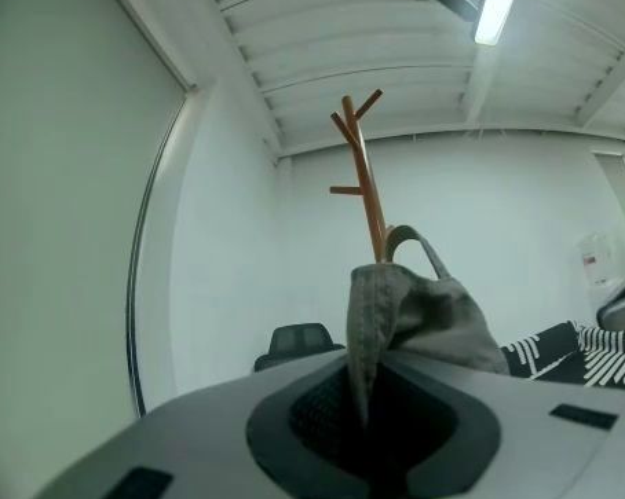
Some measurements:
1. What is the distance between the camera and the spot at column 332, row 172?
Approx. 2.13 meters
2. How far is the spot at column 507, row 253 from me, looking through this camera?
Approx. 1.38 meters
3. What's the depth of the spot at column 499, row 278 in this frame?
Approx. 1.36 meters
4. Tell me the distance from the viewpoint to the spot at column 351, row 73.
Approx. 1.50 meters
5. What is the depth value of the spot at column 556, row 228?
Approx. 1.22 meters
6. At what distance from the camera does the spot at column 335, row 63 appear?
Approx. 1.42 meters
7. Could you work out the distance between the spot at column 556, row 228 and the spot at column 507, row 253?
Approx. 0.79 meters
